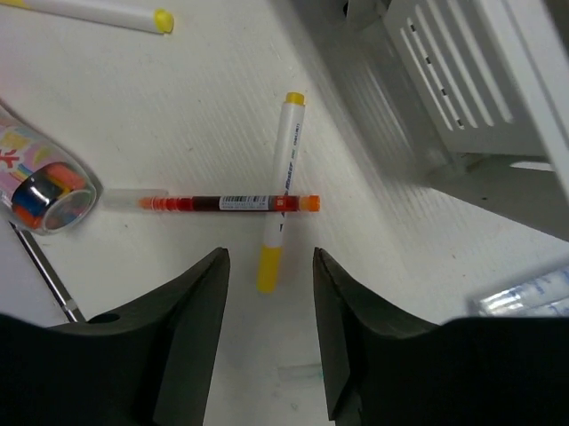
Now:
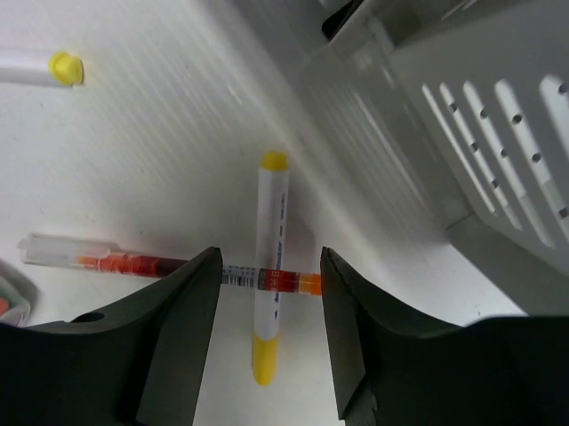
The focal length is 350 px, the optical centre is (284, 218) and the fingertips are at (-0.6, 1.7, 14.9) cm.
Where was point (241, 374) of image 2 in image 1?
[248, 290]
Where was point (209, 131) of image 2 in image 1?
[252, 76]
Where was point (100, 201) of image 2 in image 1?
[164, 122]
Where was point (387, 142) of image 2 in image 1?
[385, 99]
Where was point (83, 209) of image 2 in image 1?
[150, 127]
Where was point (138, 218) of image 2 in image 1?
[189, 139]
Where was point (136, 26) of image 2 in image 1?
out of view
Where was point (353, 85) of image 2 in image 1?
[362, 53]
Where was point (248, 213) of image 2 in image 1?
[270, 140]
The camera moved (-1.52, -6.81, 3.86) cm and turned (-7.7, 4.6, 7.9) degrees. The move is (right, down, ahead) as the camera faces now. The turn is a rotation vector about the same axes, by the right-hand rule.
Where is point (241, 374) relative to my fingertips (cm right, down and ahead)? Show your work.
Match in image 1: (248, 290)
Lens distortion: small
Corrected for the turn = (248, 290) rotated by (7.7, -4.6, -7.9) degrees = (227, 249)
Parallax in y = 249 - 374 = -125 px
Pixels from centre = 249 - 218 = 31 px
Depth = (focal length * move down - pixels from centre * move ahead) / parallax = (350 * (-6.81) - 31 * 3.86) / (-125) = (-2383.5 - 119.66) / (-125) = -2503.16 / (-125) = 20.0 cm
Right of the camera ≈ -2.5 cm
Down from the camera ≈ 9.1 cm
Offset = (right, down, depth) - fingertips = (-2.5, 9.1, 20.0) - (-0.6, 1.7, 14.9) = (-1.9, 7.4, 5.1) cm
Is that point where the fingertips would close? no
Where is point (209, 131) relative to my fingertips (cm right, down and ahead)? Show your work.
Match in image 1: (252, 76)
Lens distortion: small
Corrected for the turn = (252, 76) rotated by (7.7, -4.6, -7.9) degrees = (196, 24)
Parallax in y = 24 - 131 = -107 px
Pixels from centre = 24 - 218 = -194 px
Depth = (focal length * move down - pixels from centre * move ahead) / parallax = (350 * (-6.81) - (-194) * 3.86) / (-107) = (-2383.5 - (-748.84)) / (-107) = -1634.66 / (-107) = 15.3 cm
Right of the camera = (x - centre x) * depth / focal length = (209 - 284) * 15.3 / 350 = -3.3 cm
Down from the camera = (y - centre y) * depth / focal length = (131 - 218) * 15.3 / 350 = -3.8 cm
Offset = (right, down, depth) - fingertips = (-3.3, -3.8, 15.3) - (-0.6, 1.7, 14.9) = (-2.7, -5.5, 0.4) cm
Is that point where the fingertips would close? no
